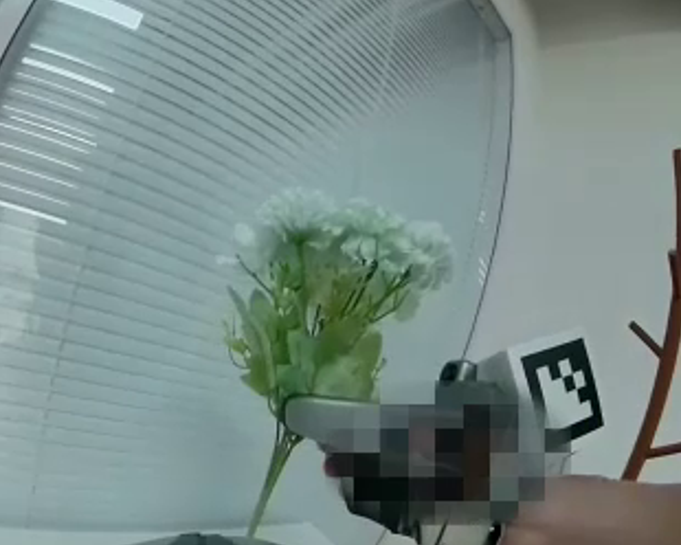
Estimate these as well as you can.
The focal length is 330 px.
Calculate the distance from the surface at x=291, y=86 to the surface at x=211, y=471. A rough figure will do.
24 inches
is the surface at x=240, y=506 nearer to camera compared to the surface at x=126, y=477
No
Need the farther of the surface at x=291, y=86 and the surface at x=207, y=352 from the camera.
The surface at x=291, y=86
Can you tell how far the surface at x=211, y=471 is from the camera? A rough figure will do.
16 inches
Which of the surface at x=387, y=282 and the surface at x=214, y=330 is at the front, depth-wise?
The surface at x=387, y=282
